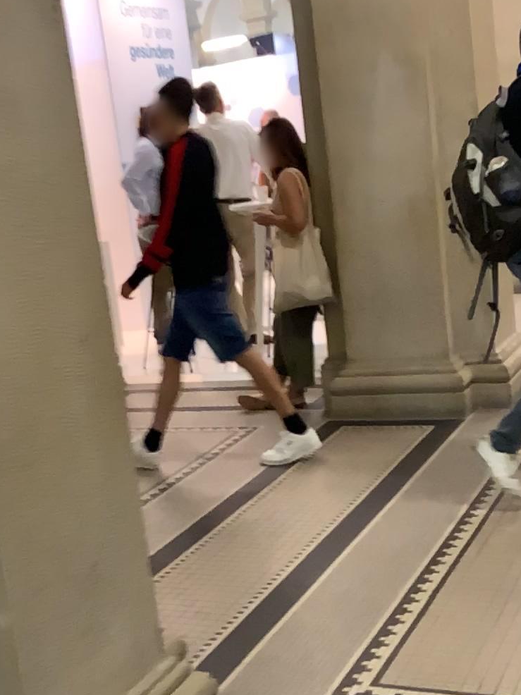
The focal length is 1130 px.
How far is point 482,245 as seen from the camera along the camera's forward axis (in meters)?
4.17

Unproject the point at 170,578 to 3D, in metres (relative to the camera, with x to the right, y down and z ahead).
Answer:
(-0.31, 0.80, 3.86)

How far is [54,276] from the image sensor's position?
232 centimetres

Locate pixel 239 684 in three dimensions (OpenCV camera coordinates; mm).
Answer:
(-58, 927, 3069)

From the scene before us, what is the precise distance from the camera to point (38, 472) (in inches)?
88.1

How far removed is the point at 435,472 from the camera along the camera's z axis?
4784 millimetres

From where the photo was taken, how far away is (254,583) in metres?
3.75

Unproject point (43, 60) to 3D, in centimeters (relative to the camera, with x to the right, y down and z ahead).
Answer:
(-44, -58, 231)

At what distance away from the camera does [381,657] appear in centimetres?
312

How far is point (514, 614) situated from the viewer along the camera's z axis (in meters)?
3.32

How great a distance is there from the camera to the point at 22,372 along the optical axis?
2205mm

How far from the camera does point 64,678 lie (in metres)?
2.29
